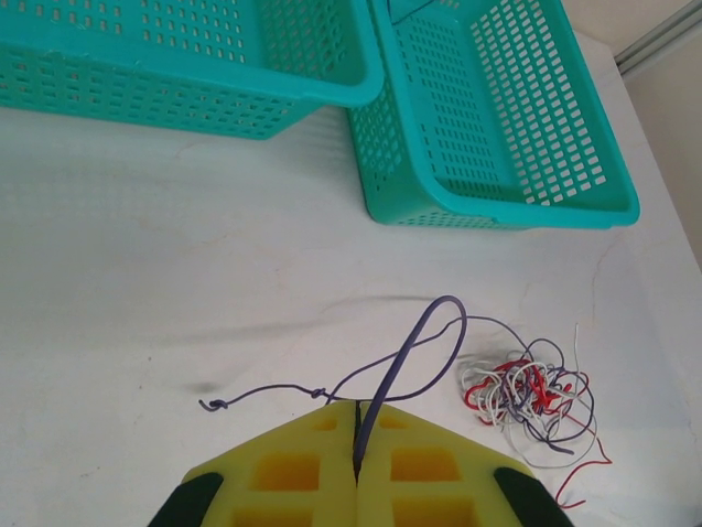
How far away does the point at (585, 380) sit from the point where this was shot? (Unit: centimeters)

43.0 centimeters.

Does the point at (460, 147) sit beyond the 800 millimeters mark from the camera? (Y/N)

N.

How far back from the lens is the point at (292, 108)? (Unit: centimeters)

27.1 centimeters.

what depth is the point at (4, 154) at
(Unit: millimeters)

246 millimeters.

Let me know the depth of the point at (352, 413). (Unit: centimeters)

8.4 centimeters.

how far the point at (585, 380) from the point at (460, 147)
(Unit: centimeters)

26.8 centimeters.

